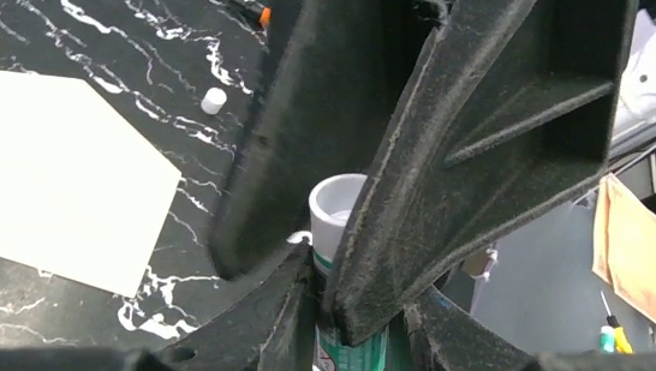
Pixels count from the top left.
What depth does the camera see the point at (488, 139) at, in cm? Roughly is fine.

10 centimetres

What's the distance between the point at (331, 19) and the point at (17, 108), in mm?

438 millimetres

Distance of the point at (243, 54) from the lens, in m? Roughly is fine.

0.63 metres

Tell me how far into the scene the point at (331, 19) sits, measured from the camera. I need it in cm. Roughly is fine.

11 centimetres

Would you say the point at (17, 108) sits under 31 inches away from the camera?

yes

